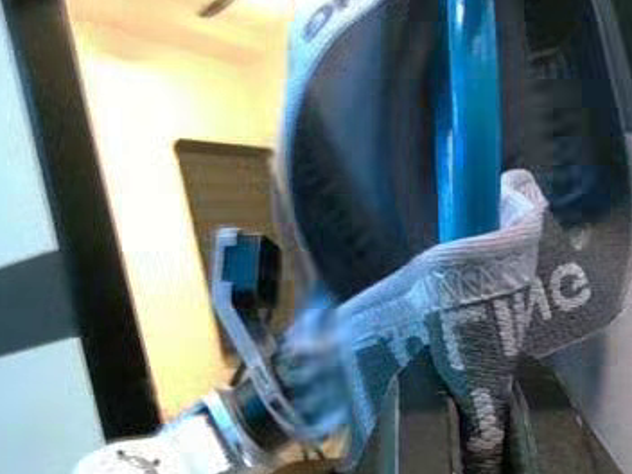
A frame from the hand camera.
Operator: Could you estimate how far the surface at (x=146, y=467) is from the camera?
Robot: 39.6 cm
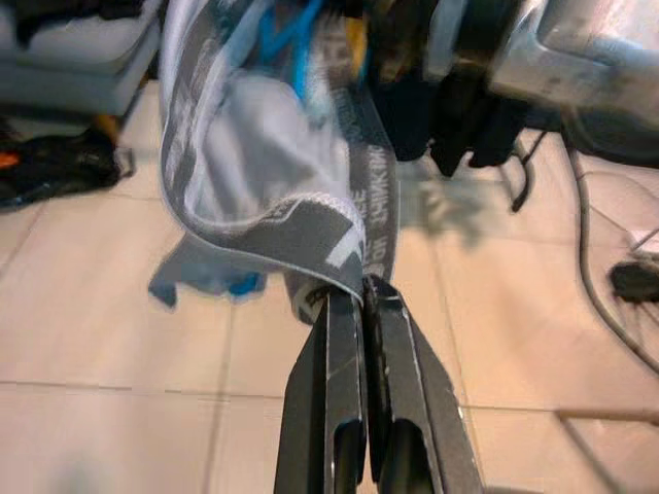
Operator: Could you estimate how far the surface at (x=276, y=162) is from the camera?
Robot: 13.5 cm
